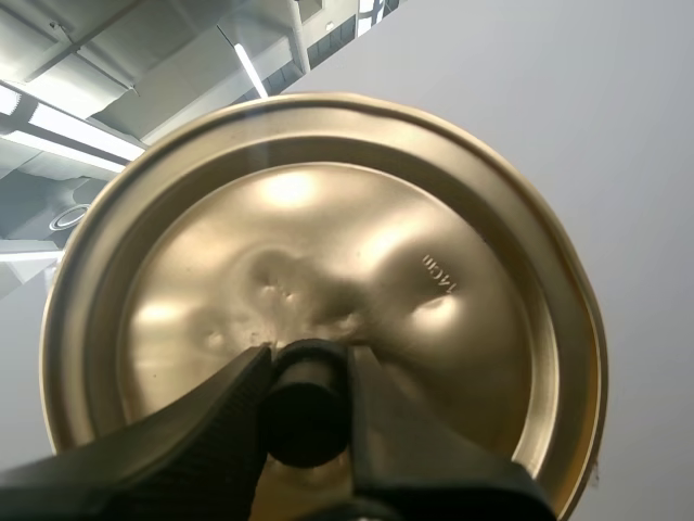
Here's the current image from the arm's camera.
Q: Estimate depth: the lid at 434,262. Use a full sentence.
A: The lid at 434,262 has a depth from the camera of 14.9 cm.
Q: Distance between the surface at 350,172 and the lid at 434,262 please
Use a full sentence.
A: The actual distance between the surface at 350,172 and the lid at 434,262 is close to 4.4 cm.
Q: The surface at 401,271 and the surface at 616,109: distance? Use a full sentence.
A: The Euclidean distance from the surface at 401,271 to the surface at 616,109 measures 30.2 cm.
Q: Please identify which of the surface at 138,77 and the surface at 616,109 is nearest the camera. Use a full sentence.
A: Between the surface at 138,77 and the surface at 616,109, the one more in the foreground is the surface at 616,109.
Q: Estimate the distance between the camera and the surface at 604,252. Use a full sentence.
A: Looking through the camera, the surface at 604,252 is about 35.5 cm away.
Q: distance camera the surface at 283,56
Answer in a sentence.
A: The distance from the camera to the surface at 283,56 comes out to 197.3 cm.
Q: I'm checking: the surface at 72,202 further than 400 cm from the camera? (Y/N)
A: N
